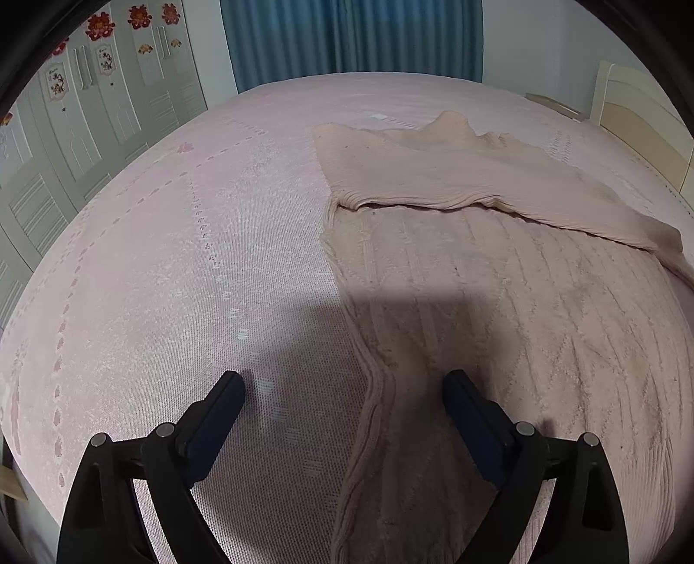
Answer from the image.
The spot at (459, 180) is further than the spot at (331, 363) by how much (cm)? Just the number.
5.5
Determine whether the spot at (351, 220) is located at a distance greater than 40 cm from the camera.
No.
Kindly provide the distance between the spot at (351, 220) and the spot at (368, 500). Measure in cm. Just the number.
15.8
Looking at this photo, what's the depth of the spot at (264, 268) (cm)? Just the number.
16.1
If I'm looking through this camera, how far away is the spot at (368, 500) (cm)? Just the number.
7.9
